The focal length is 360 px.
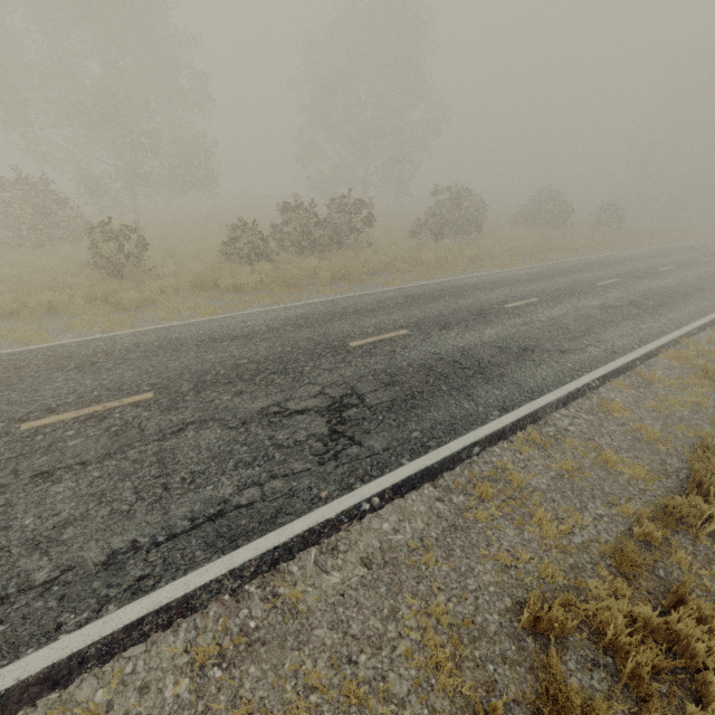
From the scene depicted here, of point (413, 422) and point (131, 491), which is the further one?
point (413, 422)

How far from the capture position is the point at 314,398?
634 centimetres

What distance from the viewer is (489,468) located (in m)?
5.30

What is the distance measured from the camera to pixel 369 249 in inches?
715

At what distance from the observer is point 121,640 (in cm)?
315

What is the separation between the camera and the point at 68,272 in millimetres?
13398

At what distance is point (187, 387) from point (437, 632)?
5342 millimetres

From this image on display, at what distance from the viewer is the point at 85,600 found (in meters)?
3.36

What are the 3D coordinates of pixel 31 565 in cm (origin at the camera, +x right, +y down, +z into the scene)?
(-326, 209, 358)

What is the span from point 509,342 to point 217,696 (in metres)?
8.35

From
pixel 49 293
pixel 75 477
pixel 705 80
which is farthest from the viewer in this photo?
pixel 705 80

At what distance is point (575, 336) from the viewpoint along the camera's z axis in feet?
31.0

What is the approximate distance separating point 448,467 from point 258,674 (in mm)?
3264

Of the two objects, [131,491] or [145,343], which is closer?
[131,491]

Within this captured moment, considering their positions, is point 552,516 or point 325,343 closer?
point 552,516

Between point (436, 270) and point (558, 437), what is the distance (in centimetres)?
1178

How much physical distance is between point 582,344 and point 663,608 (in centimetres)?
661

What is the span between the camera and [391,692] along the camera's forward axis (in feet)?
9.44

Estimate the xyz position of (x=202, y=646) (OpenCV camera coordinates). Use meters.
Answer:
(-1.34, 2.51, 3.11)

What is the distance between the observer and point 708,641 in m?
3.18

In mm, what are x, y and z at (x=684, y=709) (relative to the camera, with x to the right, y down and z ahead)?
(2714, 2927, 2969)

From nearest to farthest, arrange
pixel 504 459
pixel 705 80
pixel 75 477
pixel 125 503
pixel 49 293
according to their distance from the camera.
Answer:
pixel 125 503 → pixel 75 477 → pixel 504 459 → pixel 49 293 → pixel 705 80
